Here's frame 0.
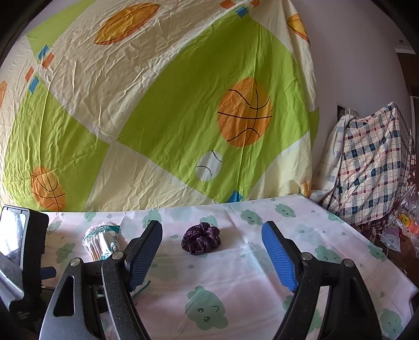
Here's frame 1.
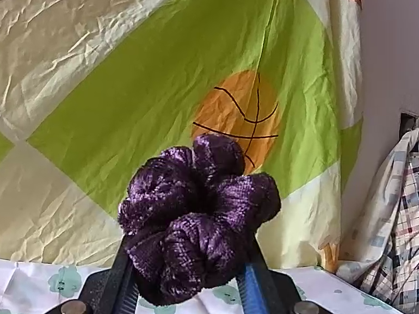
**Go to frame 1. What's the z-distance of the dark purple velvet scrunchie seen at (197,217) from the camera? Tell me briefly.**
Looks like 10.4 cm.

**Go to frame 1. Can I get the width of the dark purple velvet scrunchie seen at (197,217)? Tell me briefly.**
About 5.5 cm.

